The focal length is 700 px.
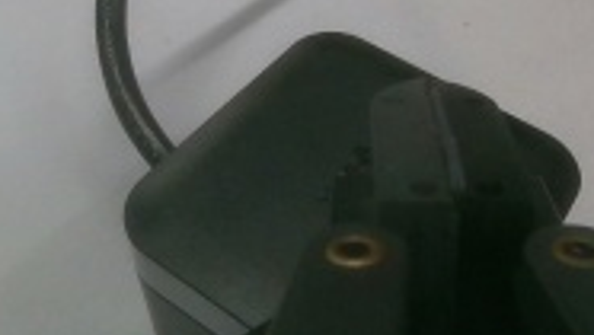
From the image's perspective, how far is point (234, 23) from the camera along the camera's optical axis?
8.67 inches

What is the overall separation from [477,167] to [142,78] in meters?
0.142

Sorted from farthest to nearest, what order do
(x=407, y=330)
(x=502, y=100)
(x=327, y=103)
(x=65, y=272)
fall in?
(x=502, y=100), (x=65, y=272), (x=327, y=103), (x=407, y=330)

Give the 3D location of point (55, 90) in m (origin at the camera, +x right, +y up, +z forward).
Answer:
(-0.067, 0.022, 0.201)

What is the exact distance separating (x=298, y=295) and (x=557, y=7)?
0.199m

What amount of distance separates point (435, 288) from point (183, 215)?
46 millimetres

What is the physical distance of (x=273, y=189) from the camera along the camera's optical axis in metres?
0.112

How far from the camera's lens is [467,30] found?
22.2 cm

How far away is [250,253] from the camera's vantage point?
0.345 feet

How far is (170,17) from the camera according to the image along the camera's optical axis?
0.723 feet

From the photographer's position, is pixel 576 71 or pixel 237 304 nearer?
pixel 237 304

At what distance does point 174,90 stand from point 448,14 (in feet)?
0.309

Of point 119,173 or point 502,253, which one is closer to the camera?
point 502,253

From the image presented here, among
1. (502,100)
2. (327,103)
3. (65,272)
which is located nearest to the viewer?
(327,103)

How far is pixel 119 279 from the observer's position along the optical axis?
0.548 feet

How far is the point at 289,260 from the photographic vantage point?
0.104 metres

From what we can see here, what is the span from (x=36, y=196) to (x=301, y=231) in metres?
0.100

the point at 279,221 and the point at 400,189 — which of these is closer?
the point at 400,189

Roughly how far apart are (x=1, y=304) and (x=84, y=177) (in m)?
0.036

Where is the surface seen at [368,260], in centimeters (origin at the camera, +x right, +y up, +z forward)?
(0.7, -0.9, 7.1)

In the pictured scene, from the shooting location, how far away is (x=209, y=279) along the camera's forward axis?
10.3cm

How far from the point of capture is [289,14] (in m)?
0.224

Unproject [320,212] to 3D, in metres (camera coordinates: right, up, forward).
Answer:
(0.004, -0.006, 0.100)
